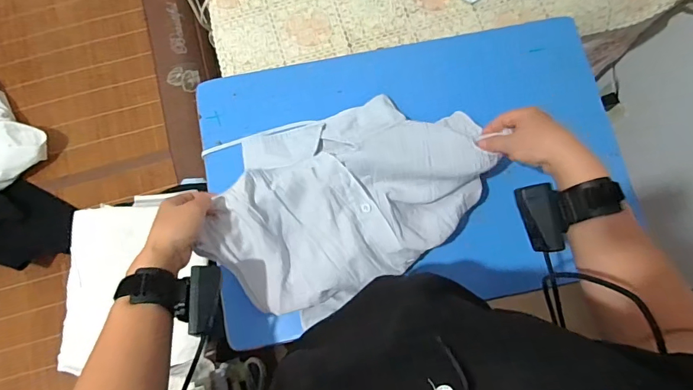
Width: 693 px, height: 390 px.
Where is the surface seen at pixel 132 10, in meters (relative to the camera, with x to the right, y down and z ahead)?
(-0.556, -0.478, 1.072)

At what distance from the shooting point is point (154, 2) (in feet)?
3.450

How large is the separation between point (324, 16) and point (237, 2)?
5.79 inches

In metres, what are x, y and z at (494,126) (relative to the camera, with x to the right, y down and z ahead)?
(0.188, -0.088, 0.525)

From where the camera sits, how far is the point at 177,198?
1.585 feet

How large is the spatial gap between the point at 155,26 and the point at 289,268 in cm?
83.8

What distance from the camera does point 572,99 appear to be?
628mm

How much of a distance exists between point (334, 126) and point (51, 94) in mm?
835

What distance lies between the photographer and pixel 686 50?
80.0cm

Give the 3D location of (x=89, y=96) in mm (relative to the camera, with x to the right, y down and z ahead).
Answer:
(-624, -239, 1004)

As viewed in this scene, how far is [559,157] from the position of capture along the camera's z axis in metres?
0.424

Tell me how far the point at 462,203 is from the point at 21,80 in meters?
1.117

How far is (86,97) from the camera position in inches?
39.49

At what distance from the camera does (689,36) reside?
2.568ft

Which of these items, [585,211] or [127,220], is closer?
[585,211]

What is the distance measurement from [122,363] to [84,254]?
46.0 centimetres

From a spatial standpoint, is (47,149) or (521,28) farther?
(47,149)

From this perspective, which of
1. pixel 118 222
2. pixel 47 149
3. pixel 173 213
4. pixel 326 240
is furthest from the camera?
pixel 47 149

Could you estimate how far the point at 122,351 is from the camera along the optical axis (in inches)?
13.73

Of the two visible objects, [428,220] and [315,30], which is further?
[315,30]

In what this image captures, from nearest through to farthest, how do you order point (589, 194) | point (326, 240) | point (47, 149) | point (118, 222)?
1. point (589, 194)
2. point (326, 240)
3. point (118, 222)
4. point (47, 149)

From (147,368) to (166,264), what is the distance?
0.339 ft

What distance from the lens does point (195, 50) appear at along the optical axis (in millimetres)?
1034
